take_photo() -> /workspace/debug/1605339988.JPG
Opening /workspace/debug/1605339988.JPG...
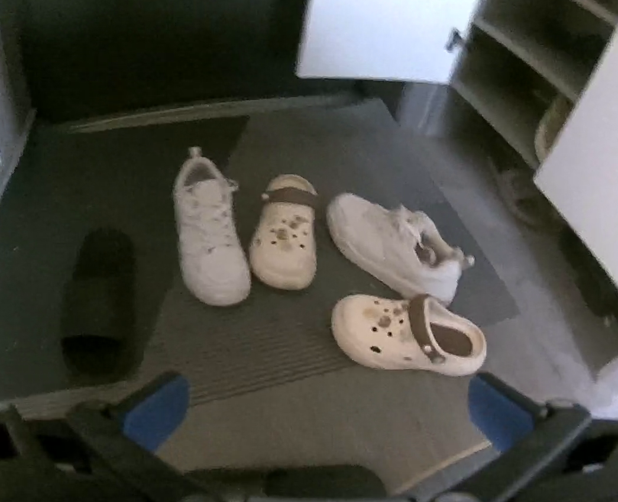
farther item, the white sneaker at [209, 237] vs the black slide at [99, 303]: The white sneaker.
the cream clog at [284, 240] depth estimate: 70.9 centimetres.
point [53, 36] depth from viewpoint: 76.7 centimetres.
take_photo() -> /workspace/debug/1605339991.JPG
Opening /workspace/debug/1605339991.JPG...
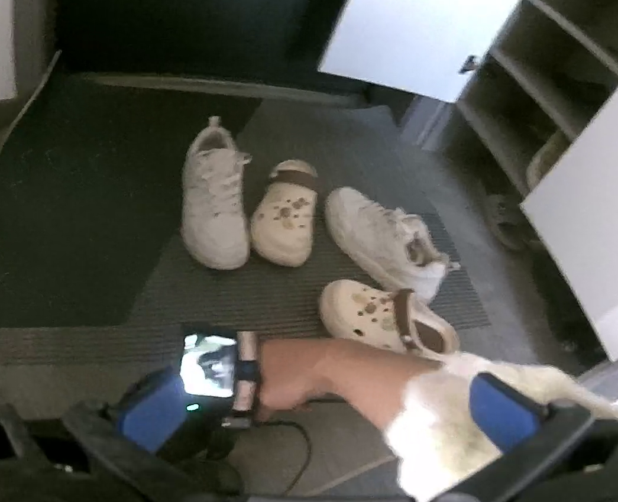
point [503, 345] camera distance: 82.3 centimetres.
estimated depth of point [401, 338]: 66.3 centimetres.
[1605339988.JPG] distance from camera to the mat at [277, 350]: 65.4 centimetres.
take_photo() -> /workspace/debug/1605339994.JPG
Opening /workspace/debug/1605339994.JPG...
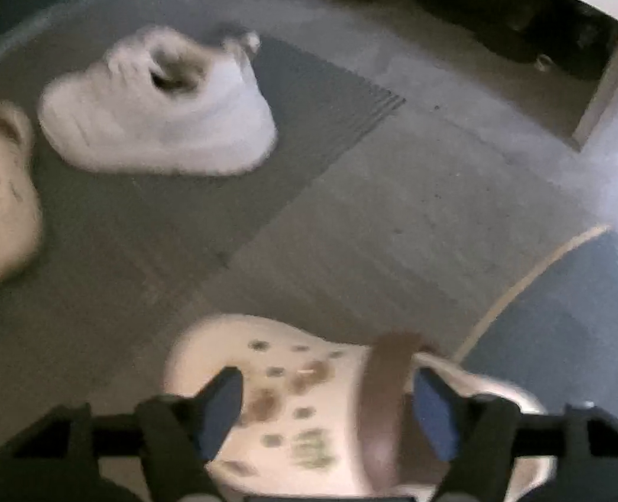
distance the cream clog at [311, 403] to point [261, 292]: 14.0 centimetres.
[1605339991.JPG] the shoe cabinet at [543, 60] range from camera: 94.7 centimetres.
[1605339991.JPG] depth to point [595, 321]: 69.0 centimetres.
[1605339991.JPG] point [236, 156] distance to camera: 74.3 centimetres.
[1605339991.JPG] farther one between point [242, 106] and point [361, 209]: Point [242, 106].
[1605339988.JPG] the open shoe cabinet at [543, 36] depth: 83.0 centimetres.
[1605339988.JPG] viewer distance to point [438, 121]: 108.5 centimetres.
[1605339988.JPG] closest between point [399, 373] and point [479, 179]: Point [399, 373].
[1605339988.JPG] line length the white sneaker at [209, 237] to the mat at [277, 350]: 20.4 centimetres.
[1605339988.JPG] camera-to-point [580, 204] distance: 67.8 centimetres.
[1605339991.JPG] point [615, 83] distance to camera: 84.8 centimetres.
